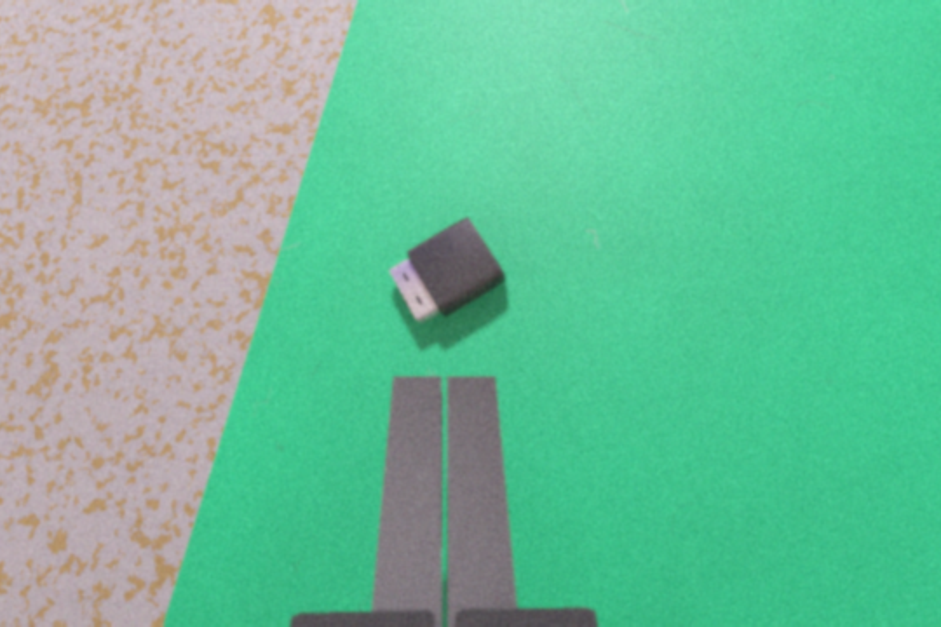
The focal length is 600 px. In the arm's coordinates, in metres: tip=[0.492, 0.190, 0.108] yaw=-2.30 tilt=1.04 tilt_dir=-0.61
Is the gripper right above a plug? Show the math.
Plug: pixel (446, 272)
Spot straight below the gripper: (467, 425)
Error right in the picture ~ -0.004 m
Error up in the picture ~ 0.043 m
Picture right, in the arm's axes = (cos(yaw), sin(yaw)) = (cos(-2.30), sin(-2.30)) = (-0.666, -0.746)
Picture up, in the arm's axes = (-sin(yaw), cos(yaw)) = (0.746, -0.666)
Move = error right * picture right + error up * picture up = -0.004 * (-0.666, -0.746) + 0.043 * (0.746, -0.666) = (0.035, -0.026) m
Target = tip + move = (0.492, 0.190) + (0.035, -0.026) = (0.527, 0.164) m
Length of the move = sqrt(0.035**2 + (-0.026)**2) = 0.044 m
Lined up (within 0.02 m)? 0.044 >= 0.02, so no
